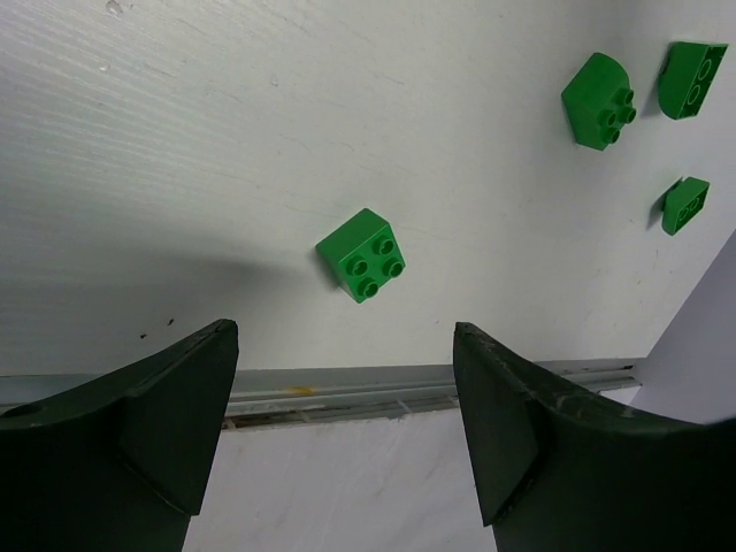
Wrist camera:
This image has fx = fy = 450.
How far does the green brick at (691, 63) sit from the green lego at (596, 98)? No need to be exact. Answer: 4 inches.
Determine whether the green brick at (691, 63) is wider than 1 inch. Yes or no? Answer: Yes.
